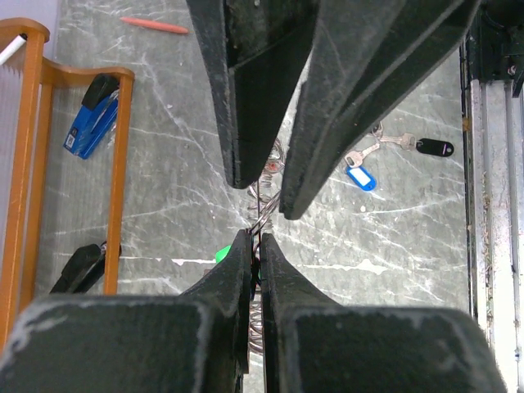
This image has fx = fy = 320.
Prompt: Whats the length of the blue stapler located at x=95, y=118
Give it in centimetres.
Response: Approximately 14.9 centimetres.

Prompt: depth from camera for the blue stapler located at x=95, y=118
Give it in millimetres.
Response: Approximately 539 millimetres.

